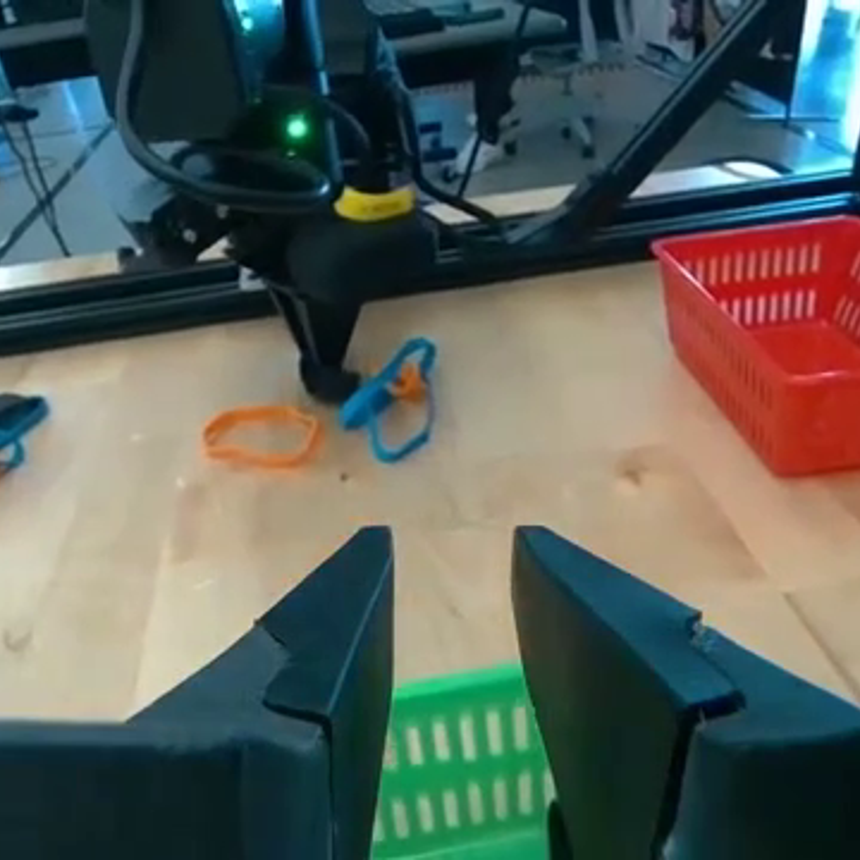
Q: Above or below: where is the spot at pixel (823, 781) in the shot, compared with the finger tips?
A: Below.
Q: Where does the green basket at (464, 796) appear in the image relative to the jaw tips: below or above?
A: Below.
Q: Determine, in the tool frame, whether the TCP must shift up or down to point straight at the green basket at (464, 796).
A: Down.
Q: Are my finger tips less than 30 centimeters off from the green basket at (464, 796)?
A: Yes.
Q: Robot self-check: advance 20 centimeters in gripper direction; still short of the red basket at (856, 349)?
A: Yes.
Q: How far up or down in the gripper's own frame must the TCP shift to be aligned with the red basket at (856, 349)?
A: Down 3.8 centimeters.
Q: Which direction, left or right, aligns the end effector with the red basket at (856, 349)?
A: Right.
